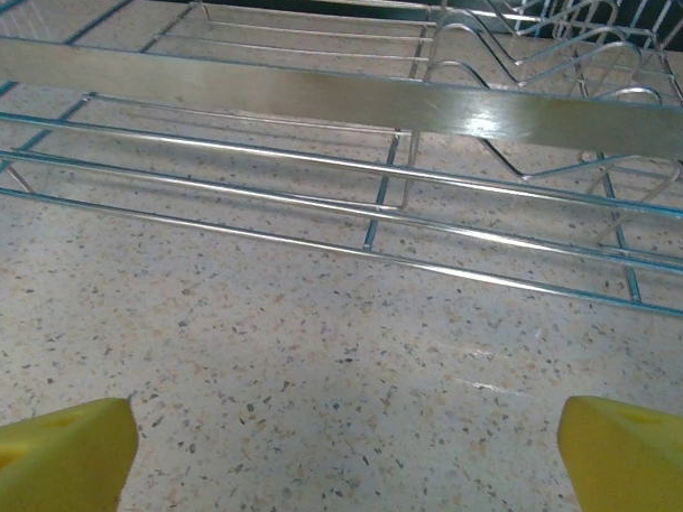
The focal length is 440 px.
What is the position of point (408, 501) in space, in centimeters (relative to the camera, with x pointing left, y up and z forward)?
(-2.3, -8.4, 14.8)

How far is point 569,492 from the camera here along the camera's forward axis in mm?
151

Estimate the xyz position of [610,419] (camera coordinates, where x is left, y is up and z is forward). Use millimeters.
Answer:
(-48, -29, 77)

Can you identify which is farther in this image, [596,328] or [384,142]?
[384,142]

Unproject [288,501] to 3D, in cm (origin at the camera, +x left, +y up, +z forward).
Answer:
(1.8, -8.3, 14.8)

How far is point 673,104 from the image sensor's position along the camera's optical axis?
1.050 ft

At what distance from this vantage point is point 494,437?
0.162 m

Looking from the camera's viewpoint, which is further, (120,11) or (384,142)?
(120,11)

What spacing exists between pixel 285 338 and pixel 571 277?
0.140 m

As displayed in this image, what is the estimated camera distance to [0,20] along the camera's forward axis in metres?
0.398

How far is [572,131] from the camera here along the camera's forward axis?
14.7 cm

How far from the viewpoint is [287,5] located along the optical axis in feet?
1.357

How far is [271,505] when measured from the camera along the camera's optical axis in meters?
0.146

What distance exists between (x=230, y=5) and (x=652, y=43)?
38.3 centimetres

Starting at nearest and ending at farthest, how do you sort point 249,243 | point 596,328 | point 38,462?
1. point 38,462
2. point 596,328
3. point 249,243

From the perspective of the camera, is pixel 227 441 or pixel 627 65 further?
pixel 627 65

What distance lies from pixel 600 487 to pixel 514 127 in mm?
113

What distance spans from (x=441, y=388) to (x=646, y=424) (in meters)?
0.103

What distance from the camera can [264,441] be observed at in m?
0.160

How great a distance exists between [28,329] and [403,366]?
0.163m

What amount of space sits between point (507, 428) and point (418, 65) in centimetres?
28.6

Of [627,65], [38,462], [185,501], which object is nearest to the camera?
[38,462]

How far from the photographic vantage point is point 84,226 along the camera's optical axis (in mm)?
230
